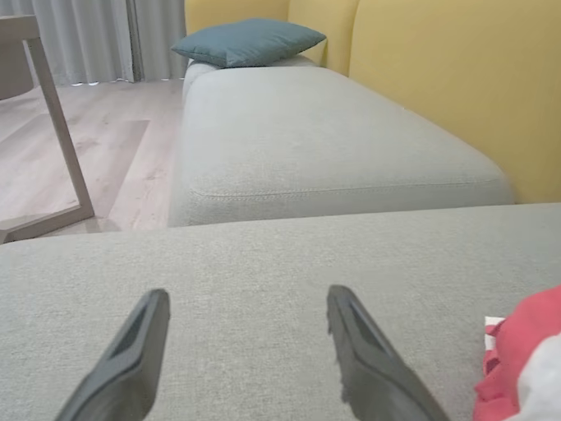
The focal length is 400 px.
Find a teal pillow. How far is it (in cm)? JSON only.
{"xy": [251, 43], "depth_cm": 152.9}
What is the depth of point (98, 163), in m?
1.693
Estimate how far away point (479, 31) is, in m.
0.761
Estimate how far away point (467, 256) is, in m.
0.355
